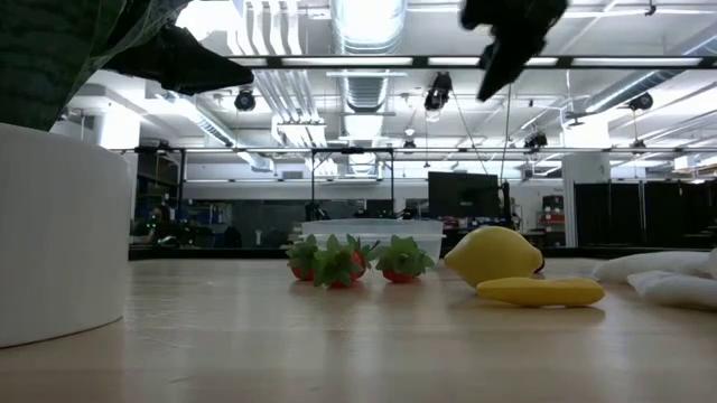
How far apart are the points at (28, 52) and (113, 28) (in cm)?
8.4
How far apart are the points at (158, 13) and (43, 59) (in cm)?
15.7
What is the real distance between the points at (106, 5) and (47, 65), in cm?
9.4
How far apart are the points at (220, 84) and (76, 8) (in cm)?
15.1
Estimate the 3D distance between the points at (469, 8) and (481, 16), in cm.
2.2
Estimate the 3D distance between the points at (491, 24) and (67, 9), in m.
0.486
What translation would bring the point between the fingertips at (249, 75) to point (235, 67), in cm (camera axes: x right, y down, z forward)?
-0.8, -0.1, -2.3
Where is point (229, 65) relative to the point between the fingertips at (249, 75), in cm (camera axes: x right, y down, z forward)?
-1.5, -0.2, -2.7
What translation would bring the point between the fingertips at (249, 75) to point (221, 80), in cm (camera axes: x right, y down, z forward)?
-2.4, 1.4, -2.6
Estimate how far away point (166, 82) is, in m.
0.434
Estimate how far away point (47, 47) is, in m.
0.375
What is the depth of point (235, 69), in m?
0.413
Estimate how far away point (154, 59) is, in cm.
33.1
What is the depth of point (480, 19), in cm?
47.9
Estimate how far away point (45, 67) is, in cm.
38.2
